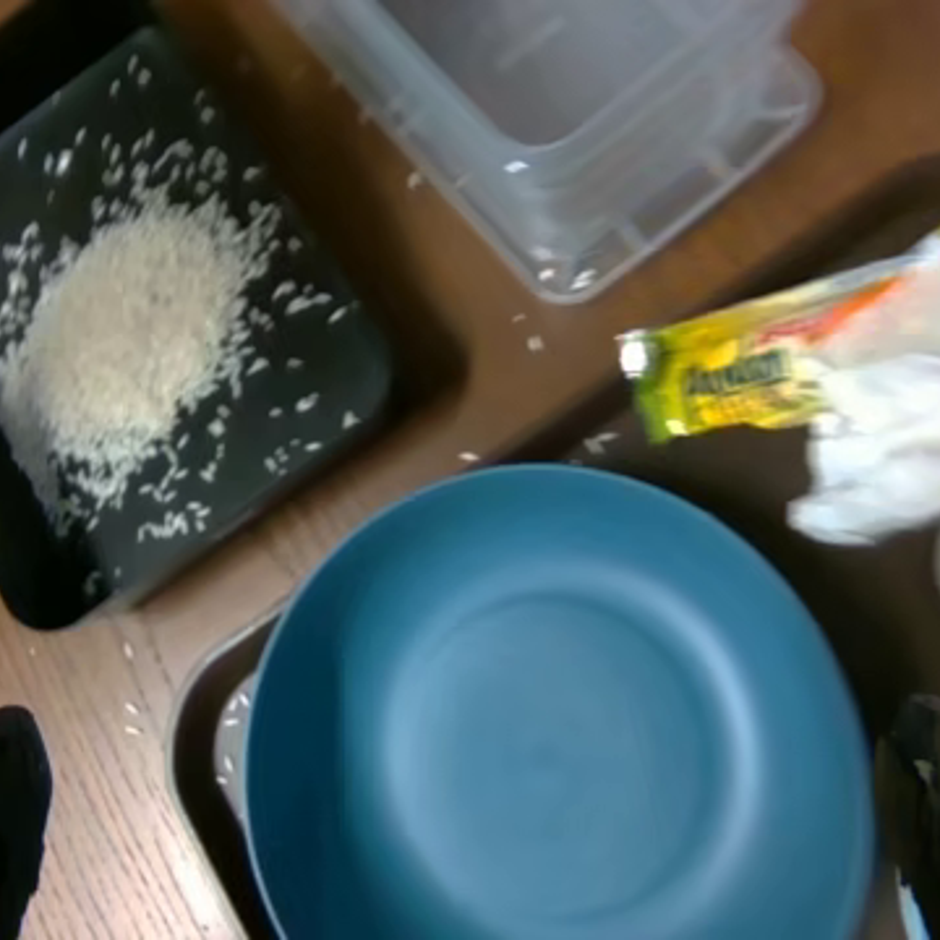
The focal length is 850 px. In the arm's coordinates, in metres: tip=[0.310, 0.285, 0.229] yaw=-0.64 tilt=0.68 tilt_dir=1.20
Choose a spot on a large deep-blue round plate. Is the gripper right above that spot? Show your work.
Large deep-blue round plate: pixel (557, 758)
Spot straight below the gripper: (579, 696)
Gap right in the image: about -0.009 m
Gap up in the image: about -0.023 m
Image right, in the arm's axes = (cos(yaw), sin(yaw)) = (cos(-0.64), sin(-0.64)) = (0.802, -0.597)
Image up, in the arm's axes = (-sin(yaw), cos(yaw)) = (0.597, 0.802)
Move = gap right * image right + gap up * image up = -0.009 * (0.802, -0.597) + (-0.023) * (0.597, 0.802) = (-0.021, -0.013) m
Goal = tip + move = (0.310, 0.285) + (-0.021, -0.013) = (0.289, 0.272) m
Length of the move = sqrt((-0.021)^2 + (-0.013)^2) = 0.025 m
Lined up (within 0.02 m)? 0.025 >= 0.02, so no
